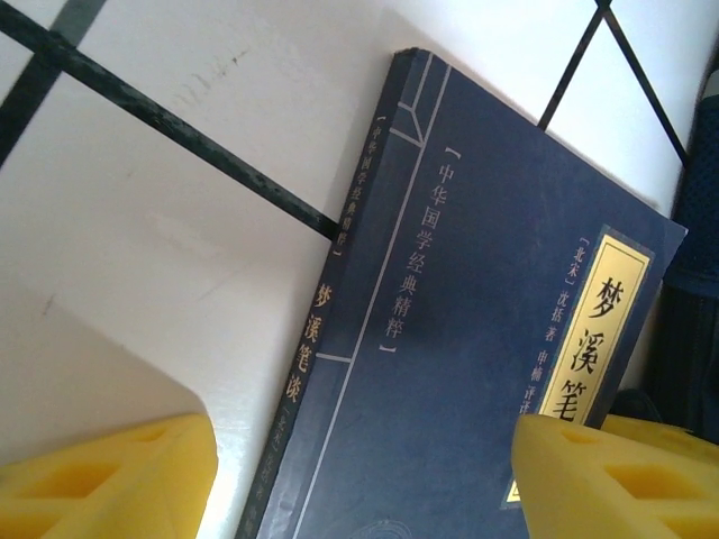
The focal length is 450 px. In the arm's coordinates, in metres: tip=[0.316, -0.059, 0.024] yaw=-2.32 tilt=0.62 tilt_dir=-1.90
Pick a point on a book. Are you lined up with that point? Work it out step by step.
Book: at (483, 337)
Going straight down, the gripper lands at: (343, 416)
Offset right in the image ~ 0.043 m
Offset up in the image ~ 0.011 m
Image right, in the arm's axes = (cos(yaw), sin(yaw)) = (cos(-2.32), sin(-2.32)) = (-0.681, -0.732)
Image up, in the arm's axes = (-sin(yaw), cos(yaw)) = (0.732, -0.681)
Move = offset right * image right + offset up * image up = 0.043 * (-0.681, -0.732) + 0.011 * (0.732, -0.681) = (-0.021, -0.039) m
Goal = tip + move = (0.316, -0.059) + (-0.021, -0.039) = (0.295, -0.098) m
Length of the move = sqrt((-0.021)**2 + (-0.039)**2) = 0.044 m
Lined up (within 0.02 m)? 0.044 >= 0.02, so no
